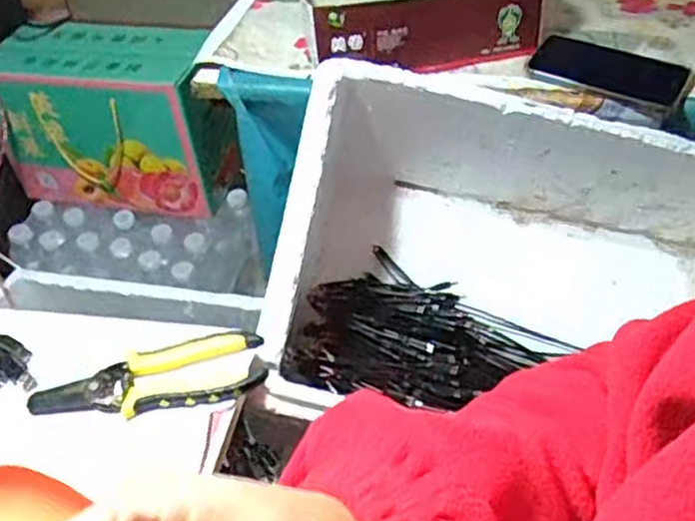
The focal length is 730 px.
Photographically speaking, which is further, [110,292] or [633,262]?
[110,292]

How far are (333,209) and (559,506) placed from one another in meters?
0.588

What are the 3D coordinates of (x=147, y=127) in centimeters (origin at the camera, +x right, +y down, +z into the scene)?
(-28.2, -18.9, 103.1)

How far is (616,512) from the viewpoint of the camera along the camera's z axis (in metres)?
0.269

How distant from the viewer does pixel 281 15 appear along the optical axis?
897 mm

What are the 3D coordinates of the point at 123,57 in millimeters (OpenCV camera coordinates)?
(-313, -285, 1020)

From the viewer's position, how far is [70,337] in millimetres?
589

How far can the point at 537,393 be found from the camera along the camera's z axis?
35.0 centimetres

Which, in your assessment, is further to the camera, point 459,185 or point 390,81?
point 459,185

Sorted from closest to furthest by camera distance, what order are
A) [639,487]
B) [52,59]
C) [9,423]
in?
[639,487]
[9,423]
[52,59]

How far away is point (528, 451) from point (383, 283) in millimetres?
511

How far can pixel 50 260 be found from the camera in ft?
3.679

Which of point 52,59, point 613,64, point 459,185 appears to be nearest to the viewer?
point 613,64

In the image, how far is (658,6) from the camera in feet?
2.860

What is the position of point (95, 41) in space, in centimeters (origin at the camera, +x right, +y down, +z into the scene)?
(-36.5, -31.9, 105.8)

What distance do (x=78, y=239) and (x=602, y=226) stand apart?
752 mm

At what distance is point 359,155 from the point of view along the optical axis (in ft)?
2.762

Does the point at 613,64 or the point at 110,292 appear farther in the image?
the point at 110,292

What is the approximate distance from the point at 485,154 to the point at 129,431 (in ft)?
1.465

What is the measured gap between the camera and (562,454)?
0.316m

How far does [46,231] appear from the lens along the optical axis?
114.6 centimetres

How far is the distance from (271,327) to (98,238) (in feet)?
1.987

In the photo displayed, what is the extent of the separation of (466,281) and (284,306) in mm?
308
